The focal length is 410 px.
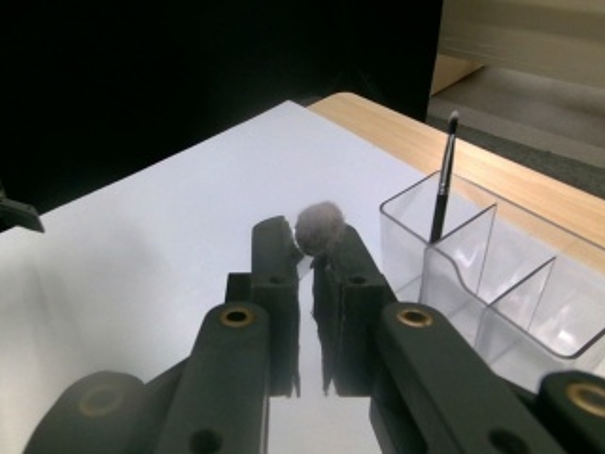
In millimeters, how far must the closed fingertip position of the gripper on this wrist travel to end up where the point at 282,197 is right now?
345

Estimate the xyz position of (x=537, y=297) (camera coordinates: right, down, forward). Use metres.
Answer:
(0.139, 0.042, 0.257)

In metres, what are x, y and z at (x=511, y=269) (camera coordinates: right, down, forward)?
(0.134, 0.027, 0.278)

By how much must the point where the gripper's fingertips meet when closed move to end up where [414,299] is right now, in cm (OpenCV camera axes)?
(7.7, 4.3, 17.4)

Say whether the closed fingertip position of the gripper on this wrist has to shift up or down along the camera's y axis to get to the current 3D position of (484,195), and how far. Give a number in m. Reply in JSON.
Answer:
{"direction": "up", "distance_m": 0.026}

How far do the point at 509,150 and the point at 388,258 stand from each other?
4.730 feet

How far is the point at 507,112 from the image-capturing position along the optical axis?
66.89 inches

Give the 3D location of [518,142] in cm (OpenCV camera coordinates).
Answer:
(77.7, -30.5, 155.6)

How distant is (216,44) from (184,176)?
0.481 meters

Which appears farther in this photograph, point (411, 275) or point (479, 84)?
point (479, 84)

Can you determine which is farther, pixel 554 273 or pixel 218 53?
pixel 218 53

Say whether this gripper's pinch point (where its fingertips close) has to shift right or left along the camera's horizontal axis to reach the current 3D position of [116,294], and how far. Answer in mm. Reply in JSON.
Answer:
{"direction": "left", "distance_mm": 180}

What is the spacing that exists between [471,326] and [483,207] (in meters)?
0.078

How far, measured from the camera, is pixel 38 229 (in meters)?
0.325

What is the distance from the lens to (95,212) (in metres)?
0.489

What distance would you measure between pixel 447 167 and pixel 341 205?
162 mm

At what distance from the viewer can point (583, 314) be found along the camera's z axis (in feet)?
0.797

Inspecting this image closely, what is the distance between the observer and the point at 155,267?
1.323 ft

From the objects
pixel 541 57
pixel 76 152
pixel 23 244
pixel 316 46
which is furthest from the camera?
pixel 541 57

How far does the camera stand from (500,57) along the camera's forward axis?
146.8 centimetres

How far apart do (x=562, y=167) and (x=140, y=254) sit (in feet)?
4.743

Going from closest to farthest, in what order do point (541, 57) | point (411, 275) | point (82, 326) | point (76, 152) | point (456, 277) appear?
point (456, 277), point (411, 275), point (82, 326), point (76, 152), point (541, 57)

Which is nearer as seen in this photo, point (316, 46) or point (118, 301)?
point (118, 301)

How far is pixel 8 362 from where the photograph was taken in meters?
0.342

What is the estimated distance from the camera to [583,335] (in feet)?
0.811

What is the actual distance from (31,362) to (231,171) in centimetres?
29.5

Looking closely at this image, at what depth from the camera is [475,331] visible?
244 millimetres
